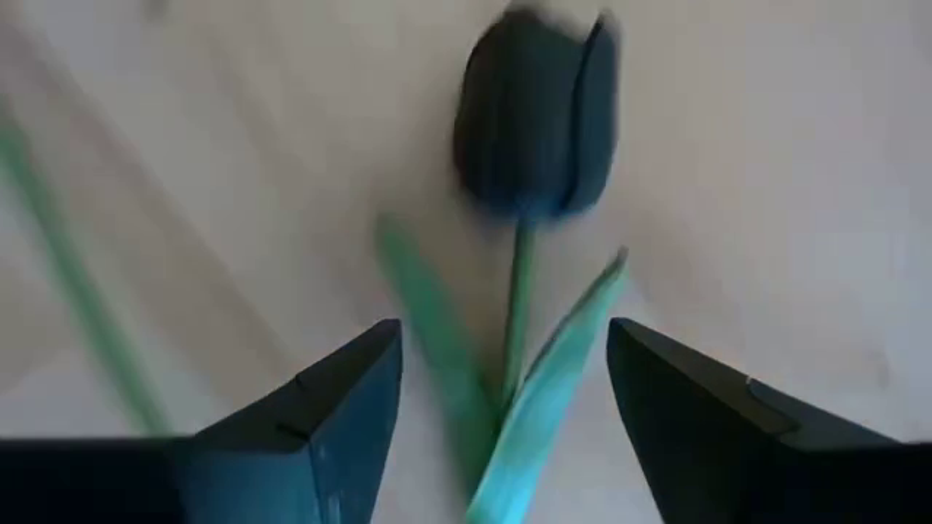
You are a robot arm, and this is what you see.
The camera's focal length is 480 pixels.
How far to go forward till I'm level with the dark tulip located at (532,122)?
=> Around 1.7 cm forward.
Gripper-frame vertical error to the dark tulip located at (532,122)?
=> Go 4.7 cm up.
